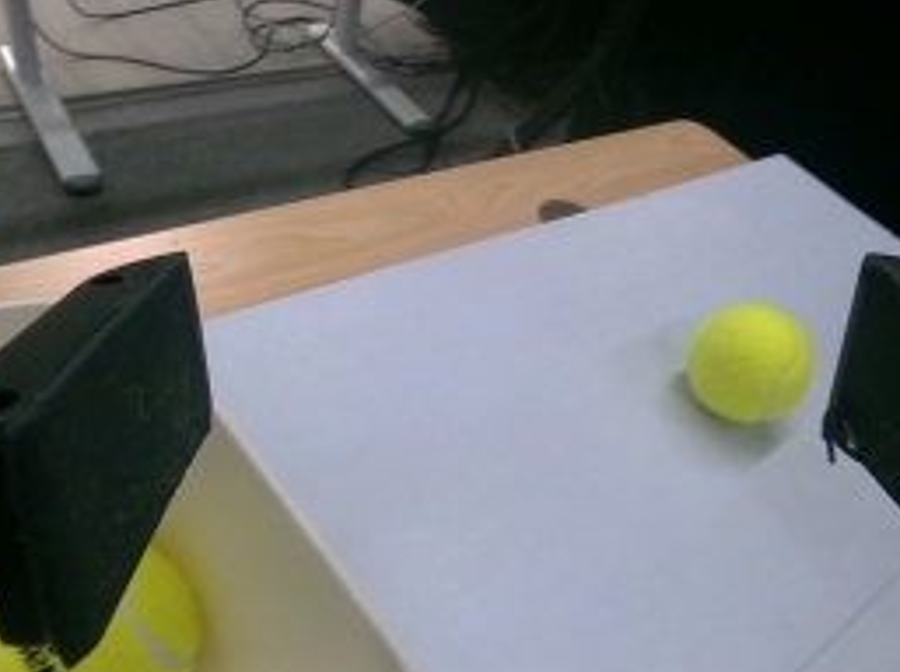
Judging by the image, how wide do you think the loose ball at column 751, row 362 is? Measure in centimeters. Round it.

7 centimeters

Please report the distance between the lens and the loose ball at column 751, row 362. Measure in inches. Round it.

Around 15 inches.

